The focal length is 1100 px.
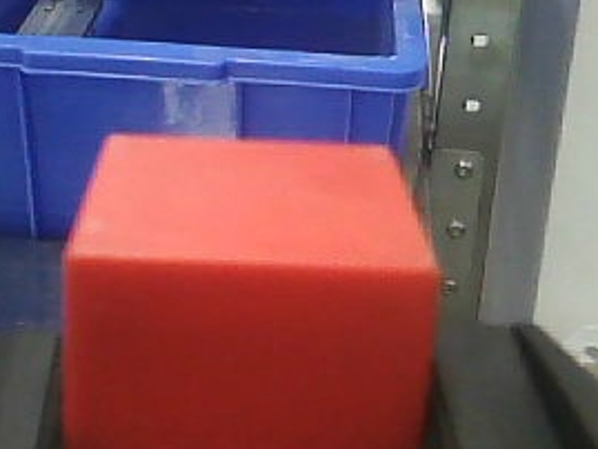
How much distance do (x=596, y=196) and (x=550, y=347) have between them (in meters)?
0.798

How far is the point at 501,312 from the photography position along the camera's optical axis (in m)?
0.952

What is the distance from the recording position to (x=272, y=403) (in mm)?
101

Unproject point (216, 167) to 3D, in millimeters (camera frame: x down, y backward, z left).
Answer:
(-6, -109, 8)

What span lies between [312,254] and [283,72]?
52.5cm

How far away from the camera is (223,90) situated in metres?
0.630

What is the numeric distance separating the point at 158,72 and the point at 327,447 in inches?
20.73

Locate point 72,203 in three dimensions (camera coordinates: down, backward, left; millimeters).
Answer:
(-13, -684, 141)

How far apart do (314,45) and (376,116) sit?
0.364 meters

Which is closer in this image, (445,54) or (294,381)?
(294,381)

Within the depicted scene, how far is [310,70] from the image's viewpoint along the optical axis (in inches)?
24.02

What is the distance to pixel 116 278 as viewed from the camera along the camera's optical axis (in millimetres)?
92

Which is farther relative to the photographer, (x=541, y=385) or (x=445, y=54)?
(x=445, y=54)

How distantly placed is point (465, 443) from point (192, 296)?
0.026 meters

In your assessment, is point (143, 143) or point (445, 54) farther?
point (445, 54)

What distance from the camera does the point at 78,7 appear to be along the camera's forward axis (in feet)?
2.997

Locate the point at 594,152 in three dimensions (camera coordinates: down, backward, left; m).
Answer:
(-0.057, -0.865, -0.227)

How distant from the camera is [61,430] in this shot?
0.099 meters

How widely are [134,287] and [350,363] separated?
0.021 meters

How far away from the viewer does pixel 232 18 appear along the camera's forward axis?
3.403ft

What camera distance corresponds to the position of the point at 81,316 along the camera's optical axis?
0.094 meters
